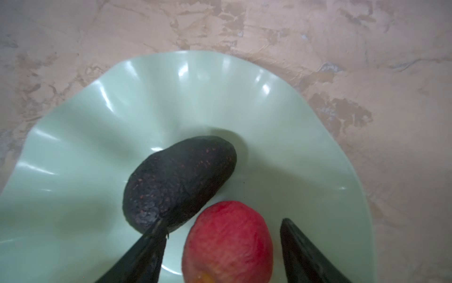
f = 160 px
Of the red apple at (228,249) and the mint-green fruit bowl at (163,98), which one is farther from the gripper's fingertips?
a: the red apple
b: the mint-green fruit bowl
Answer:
b
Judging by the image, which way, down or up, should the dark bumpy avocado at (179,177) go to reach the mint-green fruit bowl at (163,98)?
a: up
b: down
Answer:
a
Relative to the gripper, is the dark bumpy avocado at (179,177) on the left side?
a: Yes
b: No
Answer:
a
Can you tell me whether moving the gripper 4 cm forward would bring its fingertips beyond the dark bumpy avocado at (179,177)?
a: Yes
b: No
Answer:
a
